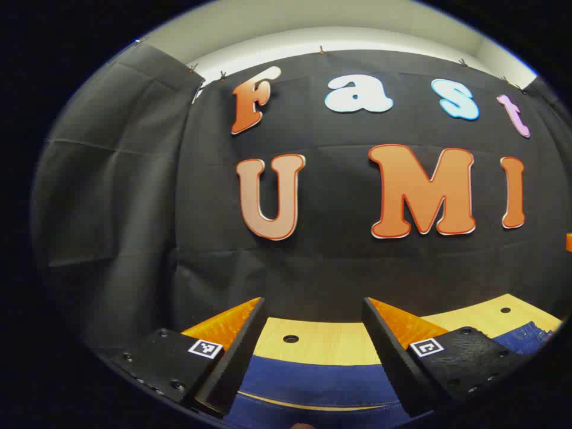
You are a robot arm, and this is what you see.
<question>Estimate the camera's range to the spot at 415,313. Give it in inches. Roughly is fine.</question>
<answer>approx. 18 in</answer>
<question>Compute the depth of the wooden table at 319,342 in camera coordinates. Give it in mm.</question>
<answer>approx. 518 mm</answer>
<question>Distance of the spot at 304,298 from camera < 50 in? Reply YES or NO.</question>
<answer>YES</answer>
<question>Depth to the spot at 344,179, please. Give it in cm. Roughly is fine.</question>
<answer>approx. 54 cm</answer>
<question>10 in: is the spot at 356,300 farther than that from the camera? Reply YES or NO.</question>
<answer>YES</answer>
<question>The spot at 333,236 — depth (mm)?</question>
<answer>approx. 584 mm</answer>
